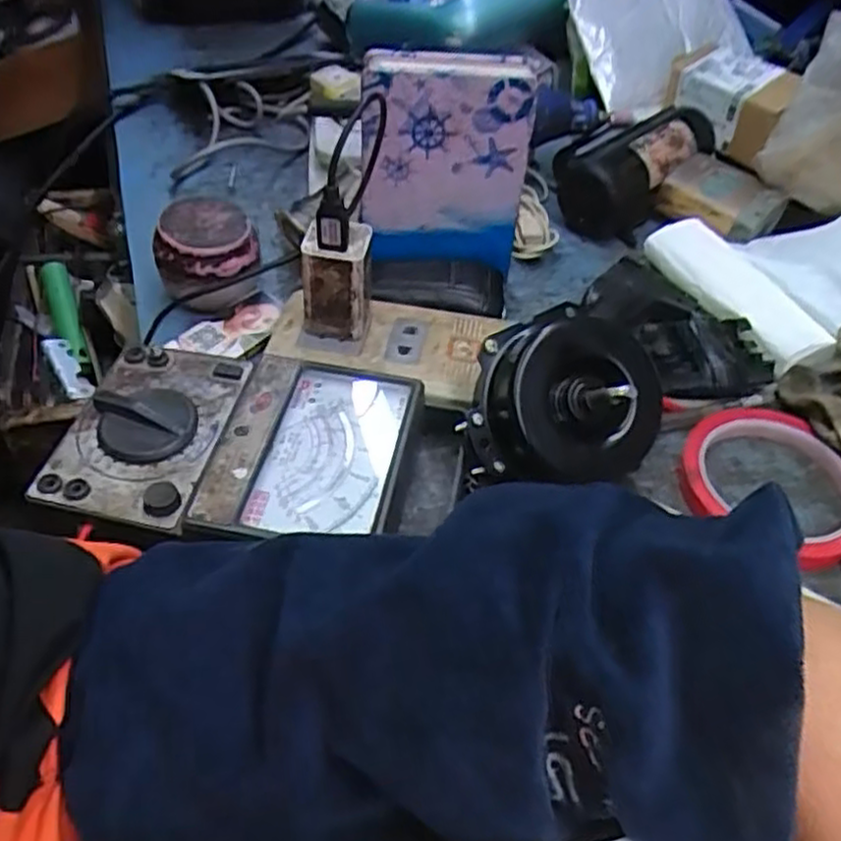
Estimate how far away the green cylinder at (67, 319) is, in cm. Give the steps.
Edge pixels: (53, 261), (80, 364)
Real size ≈ 8.6 cm
Apparent size = sqrt((80 - 53)^2 + (364 - 261)^2) = 106 px
Focal length ≈ 760 px
Depth = focal length * real size / apparent size = 760 * 8.6 / 106 = 61.7 cm
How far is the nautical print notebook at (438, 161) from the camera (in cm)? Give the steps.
Edge pixels: (448, 52), (448, 258)
Real size ≈ 12.3 cm
Apparent size = 258 - 52 = 206 px
Depth = focal length * real size / apparent size = 760 * 12.3 / 206 = 45.4 cm
